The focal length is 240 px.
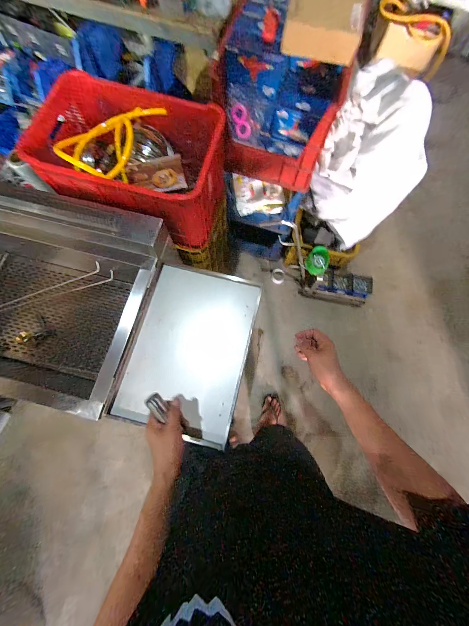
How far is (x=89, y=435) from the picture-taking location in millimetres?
1414

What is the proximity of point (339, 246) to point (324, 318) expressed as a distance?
486mm

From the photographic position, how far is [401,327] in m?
1.533

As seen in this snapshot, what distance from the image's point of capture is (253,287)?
0.741 meters

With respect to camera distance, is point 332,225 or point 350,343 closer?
point 332,225

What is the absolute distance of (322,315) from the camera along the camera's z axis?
1.585m

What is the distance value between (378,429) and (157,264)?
696mm

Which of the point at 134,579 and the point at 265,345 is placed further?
the point at 265,345

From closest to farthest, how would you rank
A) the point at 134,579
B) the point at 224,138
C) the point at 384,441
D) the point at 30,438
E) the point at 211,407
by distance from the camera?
the point at 134,579 < the point at 384,441 < the point at 211,407 < the point at 224,138 < the point at 30,438

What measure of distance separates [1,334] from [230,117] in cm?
111.0

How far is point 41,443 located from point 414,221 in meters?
2.589

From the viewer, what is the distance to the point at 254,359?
1.496 m

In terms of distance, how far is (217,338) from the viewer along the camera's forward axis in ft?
2.471

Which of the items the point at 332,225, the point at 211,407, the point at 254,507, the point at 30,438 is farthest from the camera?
the point at 30,438

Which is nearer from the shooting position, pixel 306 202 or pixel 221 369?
pixel 221 369

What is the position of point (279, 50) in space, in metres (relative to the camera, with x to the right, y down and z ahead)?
(0.134, -0.779, 0.673)

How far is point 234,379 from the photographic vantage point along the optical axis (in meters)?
0.720

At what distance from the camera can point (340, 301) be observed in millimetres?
1519

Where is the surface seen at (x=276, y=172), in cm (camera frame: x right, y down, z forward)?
(17.2, -56.4, 93.5)

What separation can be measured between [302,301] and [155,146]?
117.7 cm

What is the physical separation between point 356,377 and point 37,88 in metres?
2.282

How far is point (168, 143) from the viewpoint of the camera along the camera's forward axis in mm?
818

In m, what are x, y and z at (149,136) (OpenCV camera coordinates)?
(-0.285, -0.598, 0.796)
